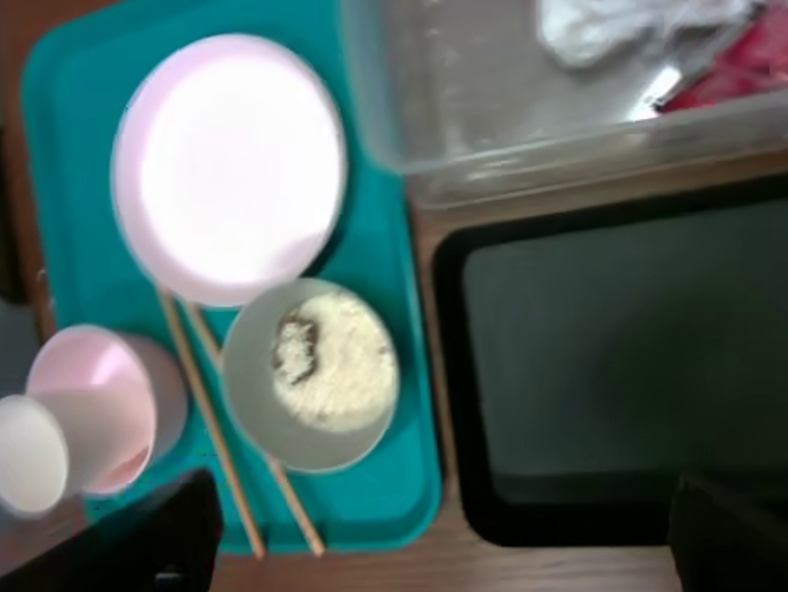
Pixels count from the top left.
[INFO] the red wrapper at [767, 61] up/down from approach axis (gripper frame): up 2.7 in
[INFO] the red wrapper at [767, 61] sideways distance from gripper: right 6.6 in
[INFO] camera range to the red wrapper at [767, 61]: 11.0 in
